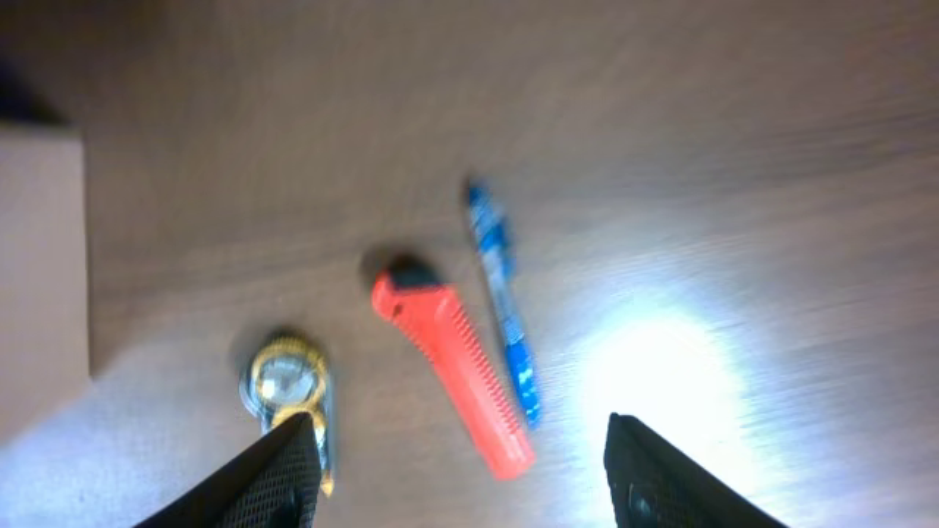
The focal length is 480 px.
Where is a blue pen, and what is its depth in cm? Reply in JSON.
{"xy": [487, 214], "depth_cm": 24.5}
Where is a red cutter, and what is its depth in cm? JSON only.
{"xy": [415, 301], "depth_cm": 24.3}
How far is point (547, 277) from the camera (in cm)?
26.1
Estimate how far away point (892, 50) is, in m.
0.241
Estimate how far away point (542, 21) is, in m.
0.228
